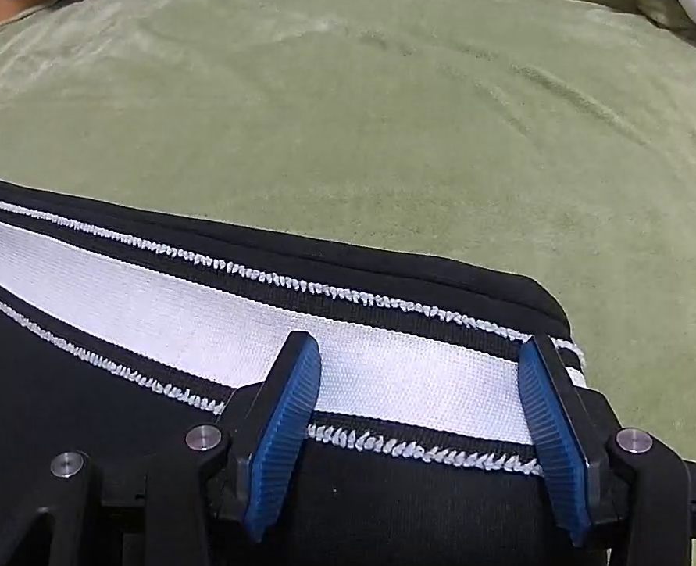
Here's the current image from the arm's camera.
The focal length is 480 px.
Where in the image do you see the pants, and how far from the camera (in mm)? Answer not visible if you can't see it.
column 395, row 537, 91 mm
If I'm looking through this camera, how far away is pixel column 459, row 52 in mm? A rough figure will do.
335
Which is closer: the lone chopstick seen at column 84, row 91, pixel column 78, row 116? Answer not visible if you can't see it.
not visible
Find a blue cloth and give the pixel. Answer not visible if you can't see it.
not visible
